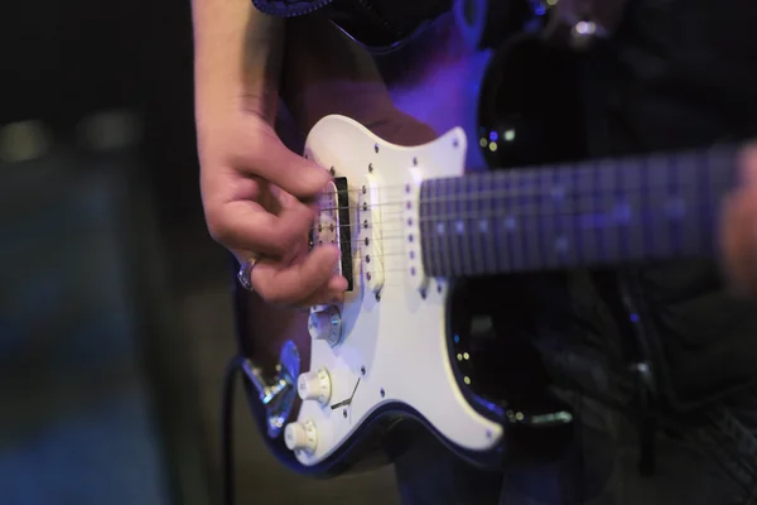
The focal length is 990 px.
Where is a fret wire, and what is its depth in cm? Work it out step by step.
Location: (490, 231)
Edge pixels: (486, 173), (492, 273)
Apparent span = √((492 - 486)² + (273 - 173)²) = 100 px
Physical span ≈ 6.0 cm
Depth = focal length · physical span / apparent span = 990 · 6.0 / 100 = 59.4 cm
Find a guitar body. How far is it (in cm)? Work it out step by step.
Location: (403, 309)
Edge pixels: (384, 461), (418, 86)
Apparent span = √((418 - 384)² + (461 - 86)²) = 377 px
Physical span ≈ 26.6 cm
Depth = focal length · physical span / apparent span = 990 · 26.6 / 377 = 69.9 cm
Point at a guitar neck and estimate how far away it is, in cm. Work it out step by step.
Location: (574, 213)
Edge pixels: (423, 234), (733, 183)
Apparent span = √((733 - 423)² + (234 - 183)²) = 314 px
Physical span ≈ 17.4 cm
Depth = focal length · physical span / apparent span = 990 · 17.4 / 314 = 54.9 cm
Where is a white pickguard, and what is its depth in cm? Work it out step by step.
Location: (399, 308)
Edge pixels: (376, 136), (394, 399)
Apparent span = √((394 - 376)² + (399 - 136)²) = 264 px
Physical span ≈ 18.6 cm
Depth = focal length · physical span / apparent span = 990 · 18.6 / 264 = 69.8 cm
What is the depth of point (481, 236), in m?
0.596
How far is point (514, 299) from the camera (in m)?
0.635
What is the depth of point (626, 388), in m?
0.594
